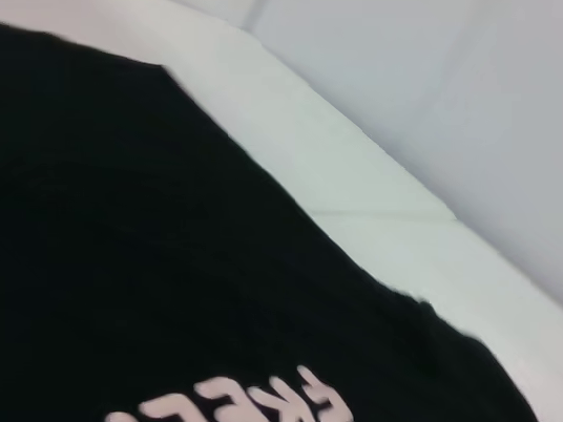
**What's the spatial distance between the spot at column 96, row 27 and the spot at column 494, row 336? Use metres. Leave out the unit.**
0.573

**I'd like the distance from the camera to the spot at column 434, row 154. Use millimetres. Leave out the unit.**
1025

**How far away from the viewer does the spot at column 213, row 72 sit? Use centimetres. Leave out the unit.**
88.6

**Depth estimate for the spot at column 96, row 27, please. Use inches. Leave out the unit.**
30.4

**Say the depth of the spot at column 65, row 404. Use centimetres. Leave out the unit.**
30.0

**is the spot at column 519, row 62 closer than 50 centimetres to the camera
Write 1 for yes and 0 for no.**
0

